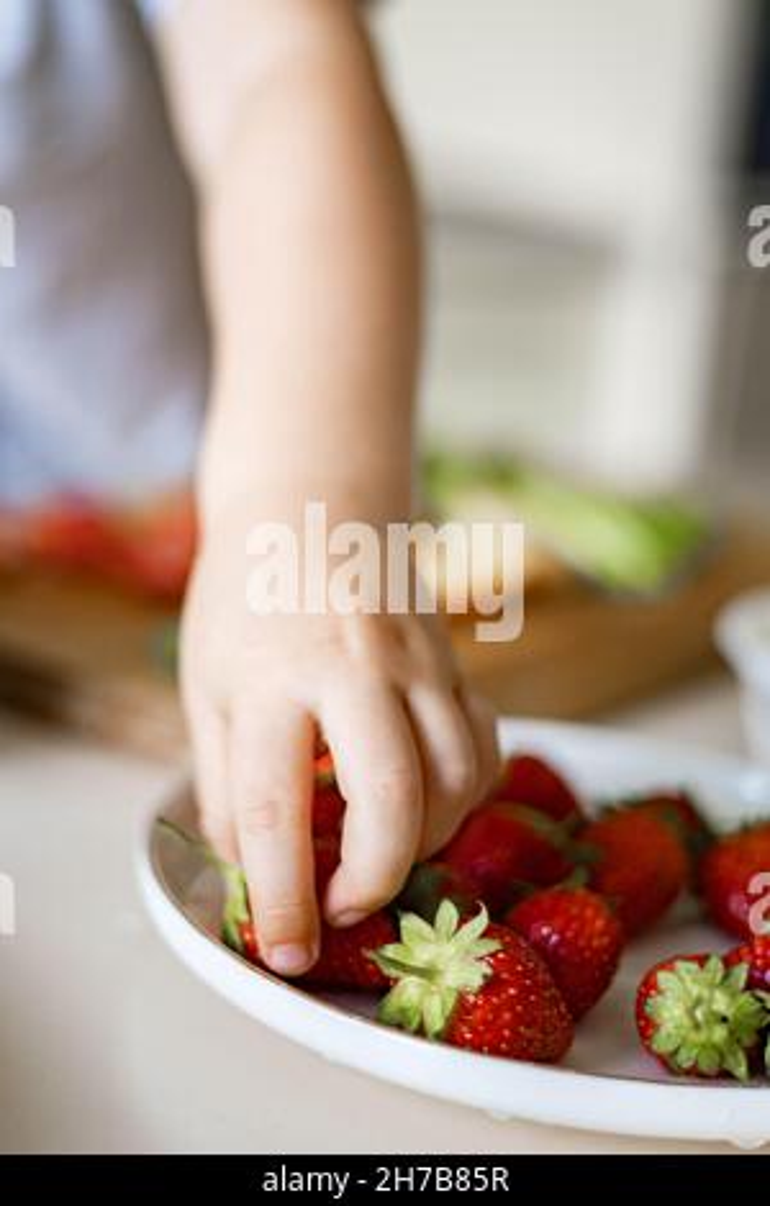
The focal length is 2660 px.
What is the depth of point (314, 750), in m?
0.48
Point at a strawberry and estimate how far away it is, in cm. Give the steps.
Position in the image: (334, 942)
Edges: (162, 824), (388, 978)
Span in pixels = √((388 - 162)² + (978 - 824)²) = 273 px
Physical span ≈ 4.9 cm
Distance = focal length · physical span / span in pixels = 2660 · 4.9 / 273 = 47.7 cm
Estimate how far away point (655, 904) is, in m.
0.52
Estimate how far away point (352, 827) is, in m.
0.47
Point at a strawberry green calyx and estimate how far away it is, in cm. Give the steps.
Position in the image: (435, 968)
Edges: (393, 1025), (481, 909)
Span in pixels = √((481 - 393)² + (1025 - 909)²) = 146 px
Physical span ≈ 2.5 cm
Distance = focal length · physical span / span in pixels = 2660 · 2.5 / 146 = 45.5 cm
